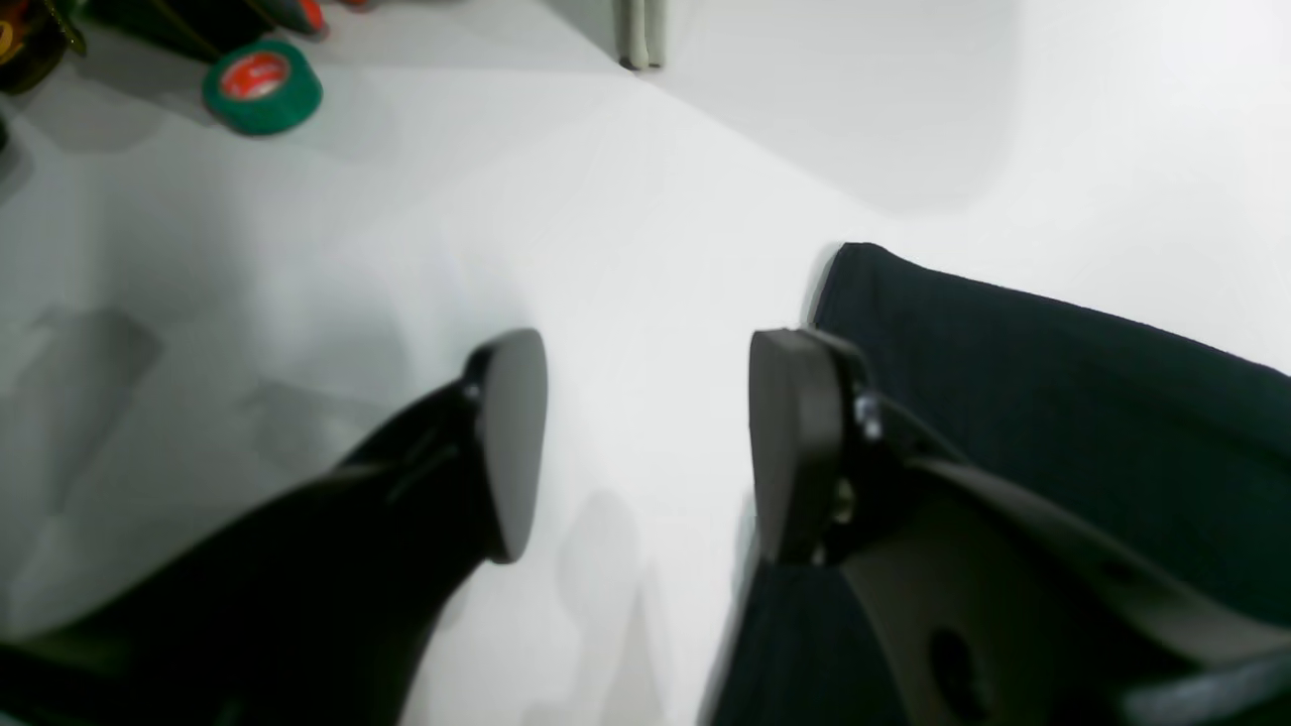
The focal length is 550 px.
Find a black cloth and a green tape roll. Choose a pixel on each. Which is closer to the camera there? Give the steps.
Black cloth: pixel (1118, 416), depth ≈ 20.6 cm
Green tape roll: pixel (262, 89), depth ≈ 29.8 cm
Compare the depths: 20.6 < 29.8
Closer: black cloth
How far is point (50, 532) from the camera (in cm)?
21.9
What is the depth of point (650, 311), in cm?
23.8
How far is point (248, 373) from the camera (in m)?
0.242
